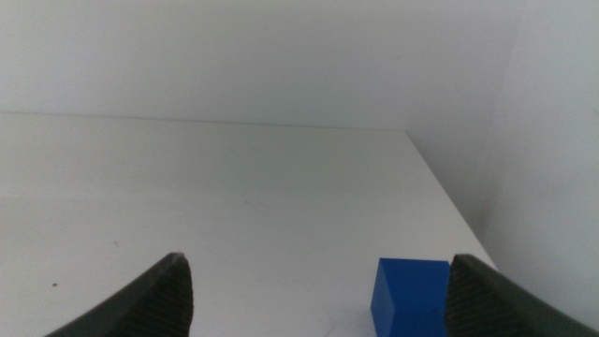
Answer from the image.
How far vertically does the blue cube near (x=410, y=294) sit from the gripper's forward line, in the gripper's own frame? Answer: 0.10 m down
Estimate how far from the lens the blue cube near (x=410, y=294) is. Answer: 0.27 m
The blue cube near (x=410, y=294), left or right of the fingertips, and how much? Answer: 0.06 m right
